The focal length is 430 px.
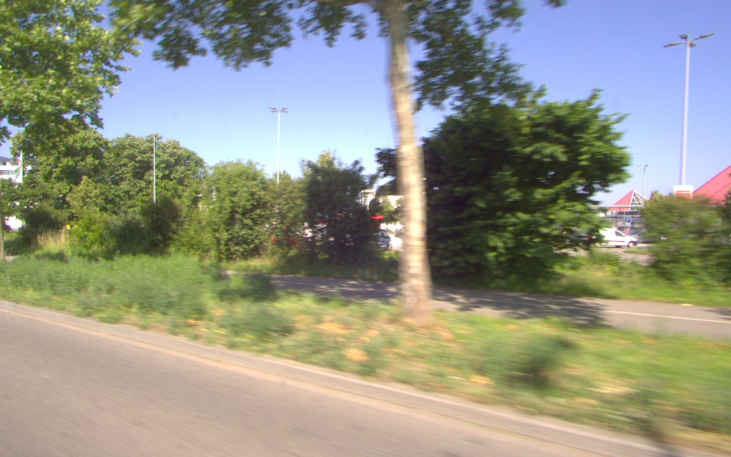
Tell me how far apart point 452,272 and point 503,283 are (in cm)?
136

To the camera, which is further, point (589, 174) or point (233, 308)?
point (589, 174)

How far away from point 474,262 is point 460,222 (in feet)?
5.12

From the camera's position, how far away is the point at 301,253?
1672 cm

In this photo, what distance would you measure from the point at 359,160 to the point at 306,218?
2.80 m

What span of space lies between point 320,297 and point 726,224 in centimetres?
918

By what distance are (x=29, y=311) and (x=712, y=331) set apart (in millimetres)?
11676

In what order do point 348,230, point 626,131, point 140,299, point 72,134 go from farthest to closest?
point 72,134 → point 348,230 → point 626,131 → point 140,299

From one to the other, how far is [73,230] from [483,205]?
30.9m

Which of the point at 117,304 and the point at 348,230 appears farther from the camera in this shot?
the point at 348,230

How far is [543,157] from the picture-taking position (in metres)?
10.2

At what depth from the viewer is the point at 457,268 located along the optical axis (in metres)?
11.6

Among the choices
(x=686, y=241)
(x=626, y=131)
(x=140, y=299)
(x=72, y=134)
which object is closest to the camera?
(x=140, y=299)

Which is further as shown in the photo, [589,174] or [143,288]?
[589,174]

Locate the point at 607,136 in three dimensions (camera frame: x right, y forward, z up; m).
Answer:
(6.14, 11.12, 2.24)

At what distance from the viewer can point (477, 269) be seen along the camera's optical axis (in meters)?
11.9

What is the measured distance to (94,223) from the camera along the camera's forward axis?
82.3ft

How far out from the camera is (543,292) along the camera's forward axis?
10.7 m

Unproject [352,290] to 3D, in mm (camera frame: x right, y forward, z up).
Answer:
(-332, 10952, -1523)

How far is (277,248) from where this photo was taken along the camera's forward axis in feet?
57.4

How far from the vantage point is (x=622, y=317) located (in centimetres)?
787

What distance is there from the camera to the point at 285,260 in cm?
1650

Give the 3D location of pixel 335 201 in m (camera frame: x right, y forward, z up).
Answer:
(-1.01, 14.10, 0.85)
